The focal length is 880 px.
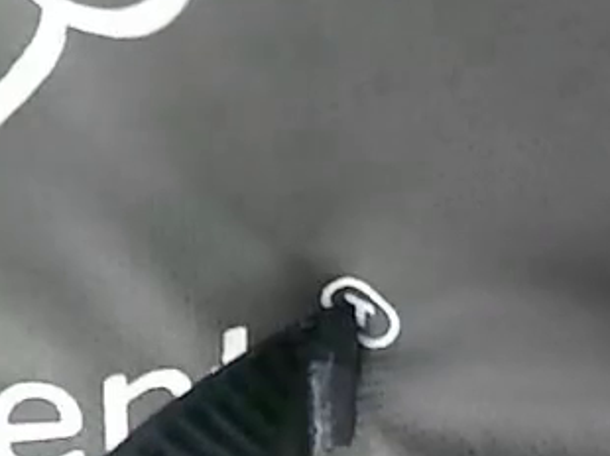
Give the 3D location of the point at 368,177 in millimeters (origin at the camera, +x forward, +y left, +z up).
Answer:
(116, -8, 7)

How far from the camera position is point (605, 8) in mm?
98

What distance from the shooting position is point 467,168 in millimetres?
112

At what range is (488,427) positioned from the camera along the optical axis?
0.12 meters

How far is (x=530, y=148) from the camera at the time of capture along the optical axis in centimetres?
10.8

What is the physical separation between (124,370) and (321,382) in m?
0.03

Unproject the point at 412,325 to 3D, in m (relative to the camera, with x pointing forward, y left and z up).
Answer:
(0.125, -0.015, -0.014)

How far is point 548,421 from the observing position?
0.404ft

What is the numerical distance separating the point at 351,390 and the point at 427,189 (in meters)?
0.03

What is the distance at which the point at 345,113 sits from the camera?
0.367 feet

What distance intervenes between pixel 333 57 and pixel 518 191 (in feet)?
0.10

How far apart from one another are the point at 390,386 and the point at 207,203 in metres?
0.04

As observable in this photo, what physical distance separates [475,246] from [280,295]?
29 mm

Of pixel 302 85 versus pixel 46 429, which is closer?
pixel 302 85

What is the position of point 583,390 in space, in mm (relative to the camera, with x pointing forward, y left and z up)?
(121, -39, -23)

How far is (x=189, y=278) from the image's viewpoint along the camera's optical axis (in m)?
0.13

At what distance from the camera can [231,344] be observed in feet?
0.43

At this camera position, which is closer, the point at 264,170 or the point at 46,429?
the point at 264,170

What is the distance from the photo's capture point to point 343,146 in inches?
4.51
